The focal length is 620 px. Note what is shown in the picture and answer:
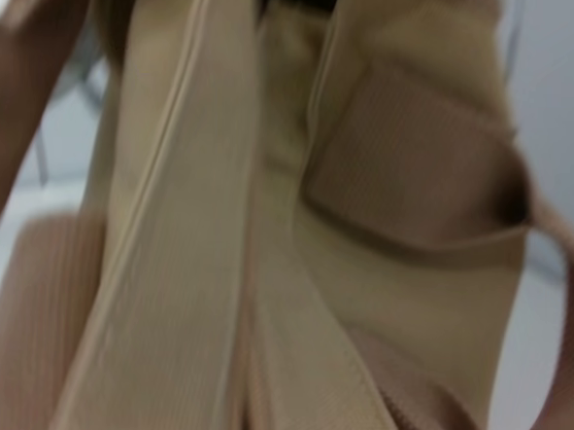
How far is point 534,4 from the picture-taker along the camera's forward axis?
611 mm

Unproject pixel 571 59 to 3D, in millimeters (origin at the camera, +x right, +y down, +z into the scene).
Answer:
(263, -145, 584)

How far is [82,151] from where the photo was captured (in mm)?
845

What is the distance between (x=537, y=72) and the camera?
2.039 ft

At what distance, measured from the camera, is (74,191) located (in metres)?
0.75

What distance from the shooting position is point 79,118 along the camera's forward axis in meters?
0.83

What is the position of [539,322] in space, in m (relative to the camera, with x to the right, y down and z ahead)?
(0.200, 0.085, 0.503)

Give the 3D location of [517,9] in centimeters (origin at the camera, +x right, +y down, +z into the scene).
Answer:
(23.1, -20.6, 63.1)

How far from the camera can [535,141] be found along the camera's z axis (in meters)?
0.64

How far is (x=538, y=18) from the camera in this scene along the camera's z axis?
23.94 inches

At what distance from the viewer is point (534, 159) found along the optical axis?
64.5 cm

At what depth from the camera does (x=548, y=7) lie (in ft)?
1.96
